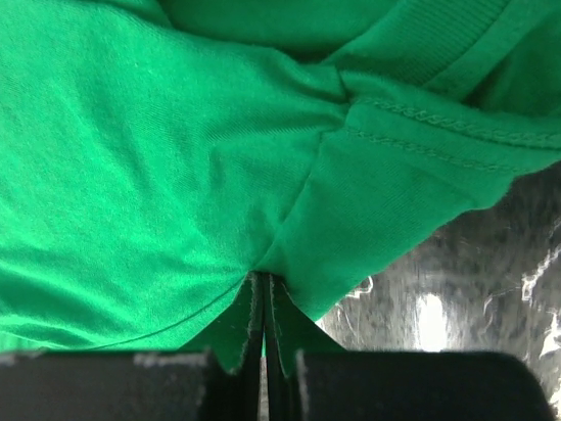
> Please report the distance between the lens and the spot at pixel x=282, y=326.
approx. 9.1 centimeters
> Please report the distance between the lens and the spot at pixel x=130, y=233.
approx. 15.5 centimeters
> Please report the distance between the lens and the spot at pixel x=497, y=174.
approx. 10.5 centimeters
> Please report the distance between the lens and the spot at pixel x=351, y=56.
approx. 10.5 centimeters
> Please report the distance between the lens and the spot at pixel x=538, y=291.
approx. 12.3 centimeters
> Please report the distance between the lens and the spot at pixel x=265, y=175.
approx. 12.9 centimeters
